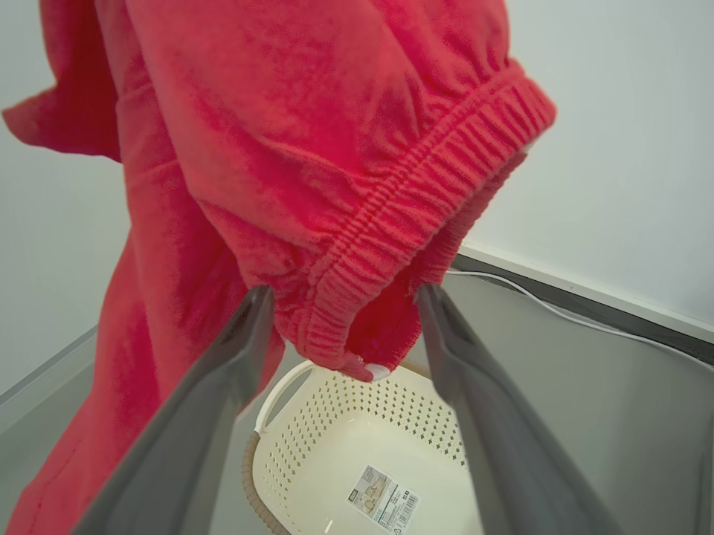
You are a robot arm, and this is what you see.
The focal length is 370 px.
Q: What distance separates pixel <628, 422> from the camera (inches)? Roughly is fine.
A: I'd say 21 in.
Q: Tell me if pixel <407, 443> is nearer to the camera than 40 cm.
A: nope
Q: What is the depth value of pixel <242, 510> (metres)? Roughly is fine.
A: It's about 0.45 m away.
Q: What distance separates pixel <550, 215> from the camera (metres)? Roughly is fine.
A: 0.58 m.
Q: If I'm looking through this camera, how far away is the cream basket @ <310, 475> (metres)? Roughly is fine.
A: It's roughly 0.41 m from the lens.
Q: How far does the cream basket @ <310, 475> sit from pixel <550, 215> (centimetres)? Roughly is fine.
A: Roughly 50 cm in a straight line.
